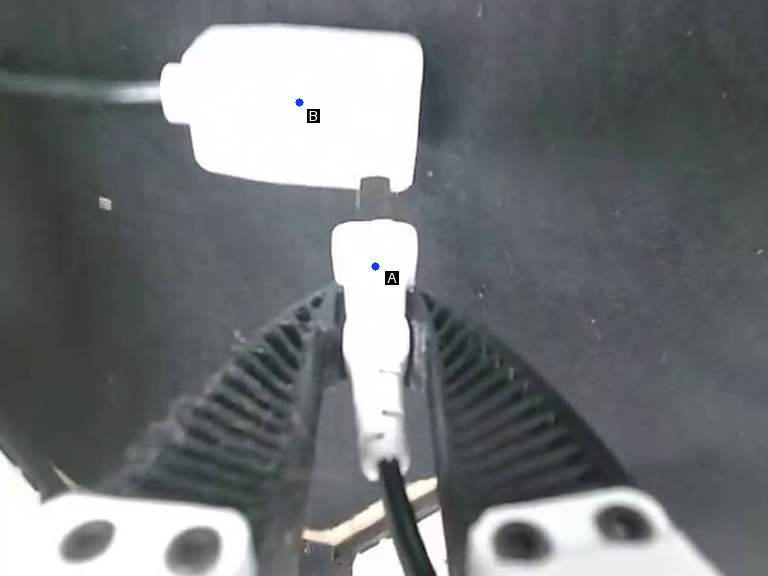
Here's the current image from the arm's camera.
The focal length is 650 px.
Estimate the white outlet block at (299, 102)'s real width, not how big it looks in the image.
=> 3.5 centimetres.
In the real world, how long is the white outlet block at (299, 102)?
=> 5.8 centimetres.
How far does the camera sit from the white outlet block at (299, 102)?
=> 13.8 centimetres.
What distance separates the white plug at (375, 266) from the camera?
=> 12.3 centimetres.
